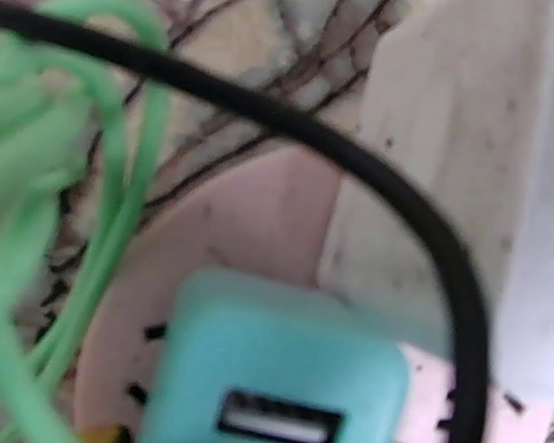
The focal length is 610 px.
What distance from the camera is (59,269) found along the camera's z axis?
0.406 feet

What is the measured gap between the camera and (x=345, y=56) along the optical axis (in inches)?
5.47

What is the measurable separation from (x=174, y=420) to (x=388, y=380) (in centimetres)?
2.2

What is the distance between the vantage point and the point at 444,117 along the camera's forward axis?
0.072 meters

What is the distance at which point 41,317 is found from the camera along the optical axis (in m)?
0.123

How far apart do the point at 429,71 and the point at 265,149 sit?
0.059 meters

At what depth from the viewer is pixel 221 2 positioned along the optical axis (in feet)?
0.433

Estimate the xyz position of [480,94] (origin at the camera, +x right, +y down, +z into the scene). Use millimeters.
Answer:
(23, -14, 64)

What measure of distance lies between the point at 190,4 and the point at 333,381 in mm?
100

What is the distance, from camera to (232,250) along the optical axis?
0.111 meters

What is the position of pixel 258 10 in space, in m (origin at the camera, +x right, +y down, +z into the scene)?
(-0.004, -0.049, 0.134)

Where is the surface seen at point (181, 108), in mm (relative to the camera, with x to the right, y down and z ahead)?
(-21, -25, 130)

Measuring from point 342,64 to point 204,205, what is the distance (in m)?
0.053

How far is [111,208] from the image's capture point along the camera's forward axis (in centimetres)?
12.2

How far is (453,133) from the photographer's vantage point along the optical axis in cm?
6.9

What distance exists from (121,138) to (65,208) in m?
0.020

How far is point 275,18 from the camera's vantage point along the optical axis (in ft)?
0.443

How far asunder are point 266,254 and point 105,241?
1.32 inches
